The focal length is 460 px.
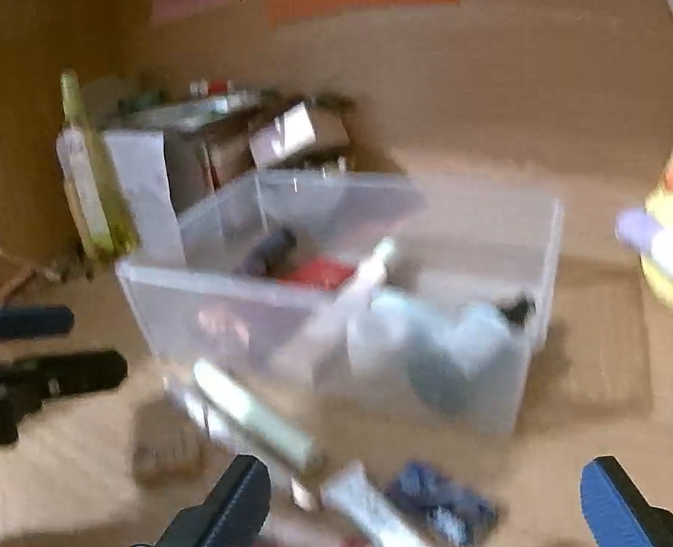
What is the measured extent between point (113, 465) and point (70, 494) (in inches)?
1.40

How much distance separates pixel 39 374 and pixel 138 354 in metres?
0.183

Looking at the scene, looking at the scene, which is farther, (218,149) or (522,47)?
(218,149)

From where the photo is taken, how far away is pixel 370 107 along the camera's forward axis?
0.446 metres

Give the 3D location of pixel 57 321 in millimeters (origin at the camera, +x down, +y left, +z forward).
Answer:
(21, 170, 240)

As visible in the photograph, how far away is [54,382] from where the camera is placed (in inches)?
6.10

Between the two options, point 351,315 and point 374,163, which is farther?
point 374,163

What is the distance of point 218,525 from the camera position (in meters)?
0.081

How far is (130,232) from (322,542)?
41.4cm

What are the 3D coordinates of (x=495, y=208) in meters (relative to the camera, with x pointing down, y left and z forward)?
(-0.048, -0.110, 0.312)

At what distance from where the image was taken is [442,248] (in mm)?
349

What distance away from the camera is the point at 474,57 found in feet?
1.223

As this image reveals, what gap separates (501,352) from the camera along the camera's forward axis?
18.6 cm

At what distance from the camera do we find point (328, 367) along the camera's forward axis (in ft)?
0.800

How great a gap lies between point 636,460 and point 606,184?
0.274 meters

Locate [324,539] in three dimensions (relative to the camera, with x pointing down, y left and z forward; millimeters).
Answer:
(109, 9, 169)

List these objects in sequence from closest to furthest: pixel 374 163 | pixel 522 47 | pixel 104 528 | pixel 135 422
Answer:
pixel 104 528 → pixel 135 422 → pixel 522 47 → pixel 374 163

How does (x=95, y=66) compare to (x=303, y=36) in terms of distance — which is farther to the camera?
(x=95, y=66)

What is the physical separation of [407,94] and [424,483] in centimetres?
35.6

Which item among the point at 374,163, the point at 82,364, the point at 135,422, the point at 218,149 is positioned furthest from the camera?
the point at 374,163

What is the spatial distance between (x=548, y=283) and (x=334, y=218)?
20.9 centimetres

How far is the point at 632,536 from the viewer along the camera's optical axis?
65 millimetres

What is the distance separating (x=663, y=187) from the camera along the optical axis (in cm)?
26.2
